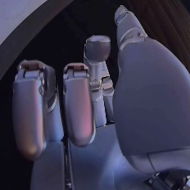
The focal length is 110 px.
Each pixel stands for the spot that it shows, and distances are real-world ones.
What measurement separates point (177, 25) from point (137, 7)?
0.94m

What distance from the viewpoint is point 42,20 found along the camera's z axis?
0.27m

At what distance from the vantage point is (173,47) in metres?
0.97

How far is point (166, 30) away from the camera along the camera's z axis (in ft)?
3.19

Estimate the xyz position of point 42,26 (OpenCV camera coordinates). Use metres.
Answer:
(-0.169, -0.151, 0.294)

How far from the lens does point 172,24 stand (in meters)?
1.09

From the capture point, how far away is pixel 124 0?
0.74 meters

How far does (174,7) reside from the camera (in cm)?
128.5

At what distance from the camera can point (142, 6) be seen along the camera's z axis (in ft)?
2.77

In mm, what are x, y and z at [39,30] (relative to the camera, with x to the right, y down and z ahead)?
(-175, -141, 295)

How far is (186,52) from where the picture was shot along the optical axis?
113.4 centimetres

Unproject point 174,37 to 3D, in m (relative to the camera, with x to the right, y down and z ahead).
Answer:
(0.993, -0.547, 1.043)

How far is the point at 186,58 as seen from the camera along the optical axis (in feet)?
3.59

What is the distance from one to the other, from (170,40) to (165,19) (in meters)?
0.26

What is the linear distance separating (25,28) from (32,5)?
0.06 metres
